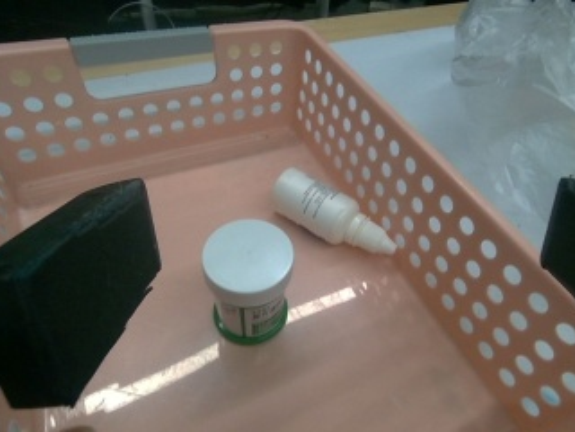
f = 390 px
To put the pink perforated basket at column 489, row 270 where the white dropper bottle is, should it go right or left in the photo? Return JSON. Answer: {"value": "left"}
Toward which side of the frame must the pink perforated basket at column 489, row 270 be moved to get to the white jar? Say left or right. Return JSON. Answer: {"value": "left"}
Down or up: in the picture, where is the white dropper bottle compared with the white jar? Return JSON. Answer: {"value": "up"}
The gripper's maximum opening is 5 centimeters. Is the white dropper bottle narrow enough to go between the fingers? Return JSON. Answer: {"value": true}
